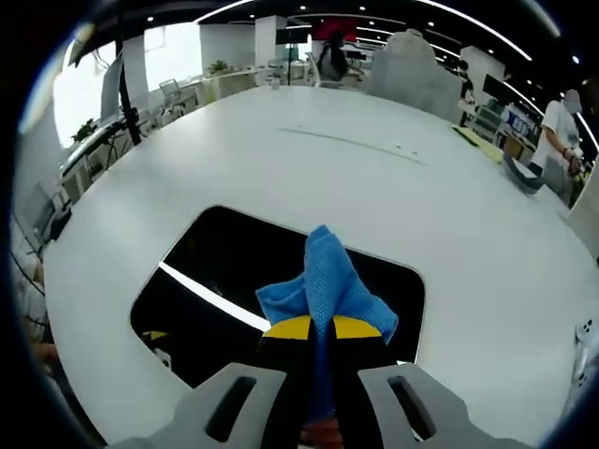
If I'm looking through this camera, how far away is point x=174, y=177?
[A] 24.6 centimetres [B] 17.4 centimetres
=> [A]
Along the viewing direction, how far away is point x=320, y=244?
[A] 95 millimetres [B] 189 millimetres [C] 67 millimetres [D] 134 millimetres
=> [D]
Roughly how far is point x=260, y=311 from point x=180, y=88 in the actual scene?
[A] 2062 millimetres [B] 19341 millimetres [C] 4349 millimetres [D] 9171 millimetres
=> [C]
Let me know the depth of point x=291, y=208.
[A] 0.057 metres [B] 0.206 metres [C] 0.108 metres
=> [B]
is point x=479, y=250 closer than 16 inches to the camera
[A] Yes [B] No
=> [A]
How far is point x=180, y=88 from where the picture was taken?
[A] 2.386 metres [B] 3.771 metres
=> [A]
